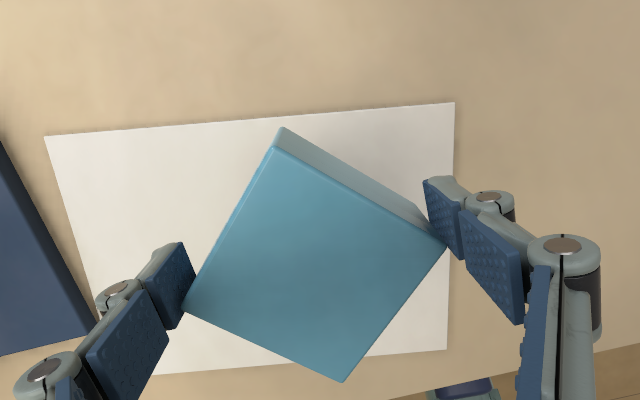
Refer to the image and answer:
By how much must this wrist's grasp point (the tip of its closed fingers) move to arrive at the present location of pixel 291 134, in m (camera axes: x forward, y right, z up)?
(0.006, -0.007, 0.049)

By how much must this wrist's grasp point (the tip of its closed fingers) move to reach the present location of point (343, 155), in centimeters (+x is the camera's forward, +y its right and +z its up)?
(12.1, 2.3, 5.3)

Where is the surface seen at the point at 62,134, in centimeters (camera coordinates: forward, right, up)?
(27.9, -18.6, 4.7)

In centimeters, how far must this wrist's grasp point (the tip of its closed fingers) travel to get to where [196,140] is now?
15.5

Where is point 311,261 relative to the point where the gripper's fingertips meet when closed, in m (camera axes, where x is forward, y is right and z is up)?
(-0.017, 0.002, -0.005)

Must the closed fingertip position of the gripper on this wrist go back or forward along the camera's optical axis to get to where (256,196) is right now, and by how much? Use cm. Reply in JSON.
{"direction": "back", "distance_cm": 2.6}

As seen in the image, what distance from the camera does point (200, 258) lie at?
313 millimetres

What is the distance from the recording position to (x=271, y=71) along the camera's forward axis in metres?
0.272

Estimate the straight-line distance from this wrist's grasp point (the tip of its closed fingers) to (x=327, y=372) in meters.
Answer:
0.057

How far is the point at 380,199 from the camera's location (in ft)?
0.517

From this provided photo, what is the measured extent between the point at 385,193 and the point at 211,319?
0.304 ft

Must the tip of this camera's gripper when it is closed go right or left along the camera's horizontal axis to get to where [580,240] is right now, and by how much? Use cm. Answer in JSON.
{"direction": "right", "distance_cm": 7.2}

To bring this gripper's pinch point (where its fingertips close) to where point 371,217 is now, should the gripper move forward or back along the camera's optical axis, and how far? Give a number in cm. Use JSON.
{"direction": "back", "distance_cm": 2.2}

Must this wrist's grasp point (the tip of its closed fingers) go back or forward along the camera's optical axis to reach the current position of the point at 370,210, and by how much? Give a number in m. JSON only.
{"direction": "back", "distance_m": 0.023}

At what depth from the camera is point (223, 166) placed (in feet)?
0.950

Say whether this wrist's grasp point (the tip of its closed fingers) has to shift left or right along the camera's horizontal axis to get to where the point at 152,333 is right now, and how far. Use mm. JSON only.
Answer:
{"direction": "left", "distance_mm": 54}

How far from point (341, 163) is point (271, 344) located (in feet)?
0.283

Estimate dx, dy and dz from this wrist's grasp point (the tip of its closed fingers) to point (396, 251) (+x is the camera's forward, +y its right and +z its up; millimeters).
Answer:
(-17, 36, -1)

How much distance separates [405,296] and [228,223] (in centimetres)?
7.7

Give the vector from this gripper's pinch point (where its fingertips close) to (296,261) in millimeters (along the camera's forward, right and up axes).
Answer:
(-17, -4, -5)
